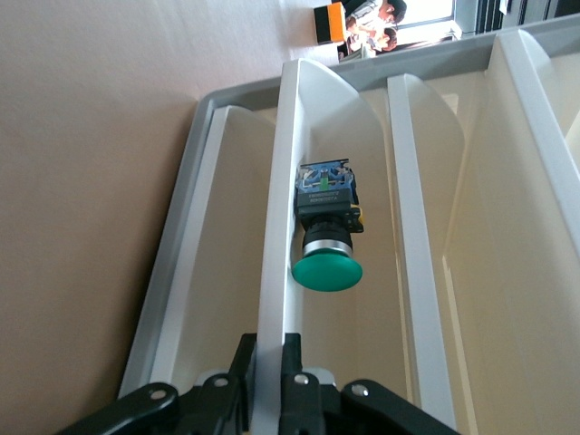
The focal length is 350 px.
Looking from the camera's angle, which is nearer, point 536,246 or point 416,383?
point 416,383

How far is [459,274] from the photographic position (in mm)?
402

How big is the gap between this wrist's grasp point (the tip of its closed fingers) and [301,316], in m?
0.028

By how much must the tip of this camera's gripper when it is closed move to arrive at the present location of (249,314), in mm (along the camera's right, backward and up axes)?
(-21, -89, -5)

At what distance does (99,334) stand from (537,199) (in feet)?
0.748

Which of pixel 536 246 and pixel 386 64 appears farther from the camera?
pixel 386 64

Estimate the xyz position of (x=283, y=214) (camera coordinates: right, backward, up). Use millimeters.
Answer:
(-5, -183, 4)

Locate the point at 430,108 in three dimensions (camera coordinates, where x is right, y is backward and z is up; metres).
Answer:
(0.103, -0.263, 0.085)

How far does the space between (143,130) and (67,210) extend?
0.246 feet

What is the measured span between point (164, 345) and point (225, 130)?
0.499 ft

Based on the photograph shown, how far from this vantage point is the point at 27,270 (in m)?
0.139

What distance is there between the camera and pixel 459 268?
398mm

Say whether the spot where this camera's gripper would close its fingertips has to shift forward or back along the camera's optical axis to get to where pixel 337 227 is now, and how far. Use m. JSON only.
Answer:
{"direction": "forward", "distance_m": 0.025}

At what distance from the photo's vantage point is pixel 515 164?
20.1cm

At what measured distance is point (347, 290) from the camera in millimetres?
254

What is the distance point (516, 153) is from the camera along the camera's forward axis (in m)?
0.199

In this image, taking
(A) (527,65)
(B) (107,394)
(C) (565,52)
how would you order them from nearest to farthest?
(B) (107,394) → (A) (527,65) → (C) (565,52)

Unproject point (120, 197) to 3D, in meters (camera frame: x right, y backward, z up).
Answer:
(-0.095, -0.191, 0.013)

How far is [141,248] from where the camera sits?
0.206m

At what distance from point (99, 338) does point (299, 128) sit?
16.3cm

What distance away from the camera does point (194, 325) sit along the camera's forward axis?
7.99 inches

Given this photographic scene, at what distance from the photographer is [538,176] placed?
0.173m

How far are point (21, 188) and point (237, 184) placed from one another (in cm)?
14.2

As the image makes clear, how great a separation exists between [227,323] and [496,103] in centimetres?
22.7

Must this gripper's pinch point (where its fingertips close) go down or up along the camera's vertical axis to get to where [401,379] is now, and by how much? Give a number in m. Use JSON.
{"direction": "down", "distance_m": 0.060}

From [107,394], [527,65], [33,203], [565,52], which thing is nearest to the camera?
[33,203]
